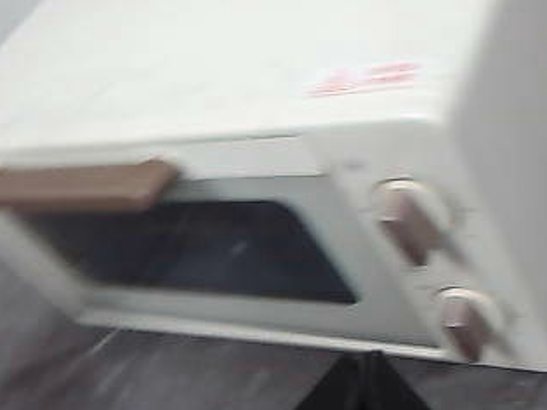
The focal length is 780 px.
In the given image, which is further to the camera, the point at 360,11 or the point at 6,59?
the point at 6,59

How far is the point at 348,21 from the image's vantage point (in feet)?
1.16

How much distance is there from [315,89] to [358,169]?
0.04 metres

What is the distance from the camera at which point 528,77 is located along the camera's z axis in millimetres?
346

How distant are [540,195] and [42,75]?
29.5 centimetres

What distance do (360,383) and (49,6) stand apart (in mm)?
506

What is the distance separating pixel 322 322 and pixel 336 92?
7.01 inches

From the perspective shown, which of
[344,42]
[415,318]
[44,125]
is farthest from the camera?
[44,125]

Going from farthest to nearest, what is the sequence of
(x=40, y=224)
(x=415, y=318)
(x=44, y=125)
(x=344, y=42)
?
(x=40, y=224)
(x=44, y=125)
(x=415, y=318)
(x=344, y=42)

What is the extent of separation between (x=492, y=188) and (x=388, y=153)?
0.05 meters

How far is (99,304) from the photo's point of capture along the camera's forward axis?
56.9 centimetres

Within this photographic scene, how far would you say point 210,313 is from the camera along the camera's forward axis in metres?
0.51

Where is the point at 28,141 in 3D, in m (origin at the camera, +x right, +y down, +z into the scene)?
(-0.126, -0.033, 0.424)

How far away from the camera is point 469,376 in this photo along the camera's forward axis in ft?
1.43

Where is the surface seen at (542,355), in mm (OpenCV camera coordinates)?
(132, 74, 375)

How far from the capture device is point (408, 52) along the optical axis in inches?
12.30

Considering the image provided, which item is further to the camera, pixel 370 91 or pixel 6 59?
pixel 6 59

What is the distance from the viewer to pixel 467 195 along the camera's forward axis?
1.001ft

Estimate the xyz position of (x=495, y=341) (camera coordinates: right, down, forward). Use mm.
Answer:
(109, 67, 376)

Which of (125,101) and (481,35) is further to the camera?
(125,101)

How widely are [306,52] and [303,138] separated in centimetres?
5.2

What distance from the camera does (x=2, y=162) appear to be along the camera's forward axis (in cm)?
44.7

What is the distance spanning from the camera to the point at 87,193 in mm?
388
